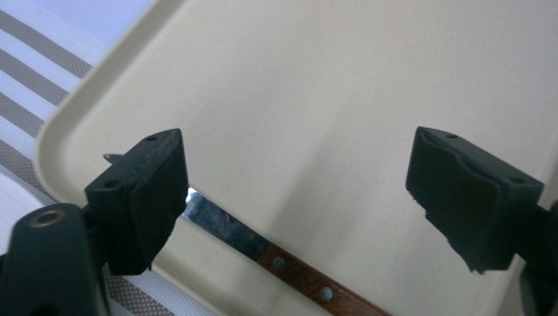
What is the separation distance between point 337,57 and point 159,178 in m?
0.146

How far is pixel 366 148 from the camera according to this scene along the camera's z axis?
17.1 centimetres

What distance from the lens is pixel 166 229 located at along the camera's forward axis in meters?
0.088

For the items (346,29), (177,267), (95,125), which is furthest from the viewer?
(346,29)

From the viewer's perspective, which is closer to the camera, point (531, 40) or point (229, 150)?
point (229, 150)

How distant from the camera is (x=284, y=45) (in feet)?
0.619

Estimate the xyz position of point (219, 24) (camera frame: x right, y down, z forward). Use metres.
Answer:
(-0.040, -0.090, 0.192)

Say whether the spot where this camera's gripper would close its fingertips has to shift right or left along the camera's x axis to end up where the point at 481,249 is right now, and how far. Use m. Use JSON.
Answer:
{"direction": "right", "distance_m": 0.047}

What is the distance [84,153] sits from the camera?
166mm

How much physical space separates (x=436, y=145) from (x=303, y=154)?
8.9 centimetres

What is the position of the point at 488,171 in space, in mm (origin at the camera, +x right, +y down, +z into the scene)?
(52, 3, 71)

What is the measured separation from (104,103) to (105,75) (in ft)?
0.054

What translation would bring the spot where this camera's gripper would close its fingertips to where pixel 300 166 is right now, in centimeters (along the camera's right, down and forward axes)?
(0.8, 0.9, 5.9)

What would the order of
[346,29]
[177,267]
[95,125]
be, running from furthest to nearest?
[346,29] → [95,125] → [177,267]

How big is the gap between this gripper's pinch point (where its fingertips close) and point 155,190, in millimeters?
50

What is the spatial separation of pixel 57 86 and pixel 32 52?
0.033m

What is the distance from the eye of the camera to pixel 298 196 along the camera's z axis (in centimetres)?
16.2

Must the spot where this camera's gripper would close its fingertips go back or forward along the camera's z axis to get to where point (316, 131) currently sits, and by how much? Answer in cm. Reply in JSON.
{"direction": "forward", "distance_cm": 6.5}

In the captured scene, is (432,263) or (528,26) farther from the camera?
(528,26)

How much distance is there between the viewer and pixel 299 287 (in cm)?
14.8

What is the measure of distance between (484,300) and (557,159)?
0.315 feet

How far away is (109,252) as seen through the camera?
73mm

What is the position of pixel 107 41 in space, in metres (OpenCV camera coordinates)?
(-0.115, -0.078, 0.190)

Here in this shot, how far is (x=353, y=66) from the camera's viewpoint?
18.5 cm

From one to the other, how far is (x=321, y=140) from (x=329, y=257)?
67 millimetres

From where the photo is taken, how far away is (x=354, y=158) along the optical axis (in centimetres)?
16.9

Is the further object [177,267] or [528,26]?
[528,26]
